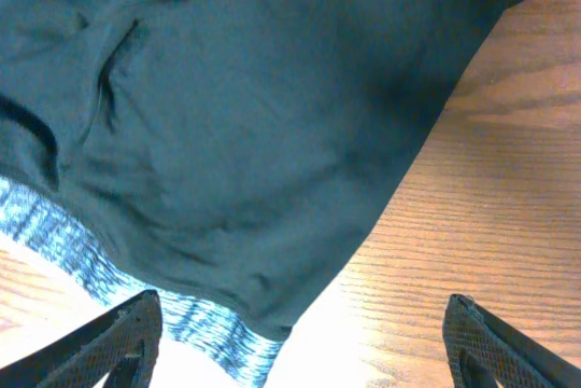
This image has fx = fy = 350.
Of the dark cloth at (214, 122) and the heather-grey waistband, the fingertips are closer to the dark cloth.
